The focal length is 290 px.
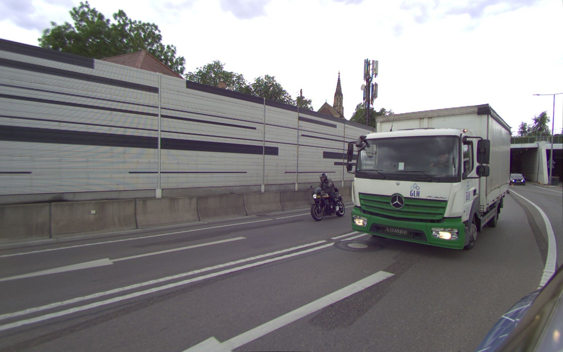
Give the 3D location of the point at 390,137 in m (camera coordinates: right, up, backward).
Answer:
(2.46, 0.74, -6.35)

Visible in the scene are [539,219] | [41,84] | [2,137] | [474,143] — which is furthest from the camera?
[539,219]

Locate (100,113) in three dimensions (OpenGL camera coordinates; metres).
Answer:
(-5.64, 1.81, -9.24)

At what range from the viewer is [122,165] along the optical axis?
383 inches

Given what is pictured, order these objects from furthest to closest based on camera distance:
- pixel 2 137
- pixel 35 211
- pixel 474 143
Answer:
1. pixel 2 137
2. pixel 35 211
3. pixel 474 143

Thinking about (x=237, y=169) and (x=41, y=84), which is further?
(x=237, y=169)

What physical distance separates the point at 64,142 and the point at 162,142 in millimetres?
2883

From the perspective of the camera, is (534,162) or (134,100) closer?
(134,100)

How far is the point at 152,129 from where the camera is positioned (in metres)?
10.3

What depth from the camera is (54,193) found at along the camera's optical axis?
8558mm

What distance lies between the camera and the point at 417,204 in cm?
580

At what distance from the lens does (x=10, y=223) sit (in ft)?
22.7

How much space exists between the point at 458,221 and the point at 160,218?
8.00 metres

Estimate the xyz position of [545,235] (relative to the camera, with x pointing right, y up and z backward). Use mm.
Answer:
(6765, -1517, -7350)

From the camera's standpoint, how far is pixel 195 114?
451 inches

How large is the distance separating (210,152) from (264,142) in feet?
9.75

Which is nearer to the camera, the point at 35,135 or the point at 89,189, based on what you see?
the point at 35,135

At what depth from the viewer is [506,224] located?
347 inches

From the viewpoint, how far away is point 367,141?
22.4 ft

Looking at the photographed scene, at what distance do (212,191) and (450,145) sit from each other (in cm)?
870

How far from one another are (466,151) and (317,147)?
11703 millimetres

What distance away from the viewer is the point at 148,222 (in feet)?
29.1

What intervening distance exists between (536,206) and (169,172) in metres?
16.5
